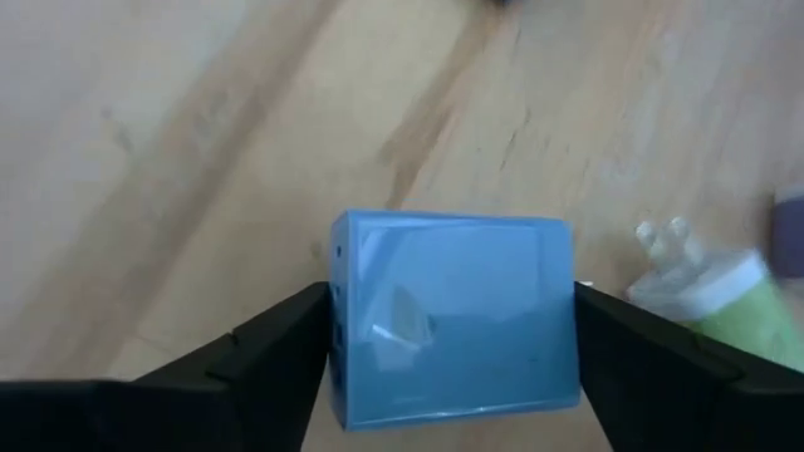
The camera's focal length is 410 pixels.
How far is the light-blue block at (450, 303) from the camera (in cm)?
8.2
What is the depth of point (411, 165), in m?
0.123
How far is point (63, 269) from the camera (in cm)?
10.4
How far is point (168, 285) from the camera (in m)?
0.108
